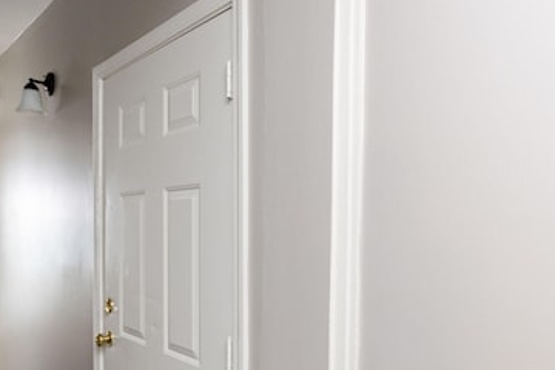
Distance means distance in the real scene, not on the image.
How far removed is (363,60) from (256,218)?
1.56ft

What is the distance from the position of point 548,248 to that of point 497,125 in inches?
8.3

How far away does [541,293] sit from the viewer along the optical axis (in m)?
0.70

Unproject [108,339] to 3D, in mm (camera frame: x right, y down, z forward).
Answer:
(-672, 620, 1808)

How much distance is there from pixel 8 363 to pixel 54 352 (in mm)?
913

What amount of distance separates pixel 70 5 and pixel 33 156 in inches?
36.0

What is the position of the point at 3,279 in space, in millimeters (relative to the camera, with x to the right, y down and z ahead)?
(-1893, 662, 3176)

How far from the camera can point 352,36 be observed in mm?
991

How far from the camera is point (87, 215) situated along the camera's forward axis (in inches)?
82.6

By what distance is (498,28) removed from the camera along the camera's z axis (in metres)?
0.78

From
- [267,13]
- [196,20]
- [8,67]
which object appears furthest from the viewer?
[8,67]

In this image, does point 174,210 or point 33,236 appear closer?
point 174,210

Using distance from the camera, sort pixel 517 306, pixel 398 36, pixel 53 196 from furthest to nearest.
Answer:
pixel 53 196
pixel 398 36
pixel 517 306

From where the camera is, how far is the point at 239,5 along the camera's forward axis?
1.27m

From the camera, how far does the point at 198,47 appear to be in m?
1.44

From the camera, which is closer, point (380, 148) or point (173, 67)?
point (380, 148)

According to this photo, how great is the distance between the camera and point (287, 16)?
3.68ft

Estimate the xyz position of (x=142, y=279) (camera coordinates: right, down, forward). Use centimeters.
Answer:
(-48, 34, 165)

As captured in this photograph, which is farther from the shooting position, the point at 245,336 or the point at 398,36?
the point at 245,336

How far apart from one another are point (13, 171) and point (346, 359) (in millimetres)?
2864

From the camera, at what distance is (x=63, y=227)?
233 cm

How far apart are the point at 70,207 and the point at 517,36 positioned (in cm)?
208

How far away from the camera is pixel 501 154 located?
757 mm
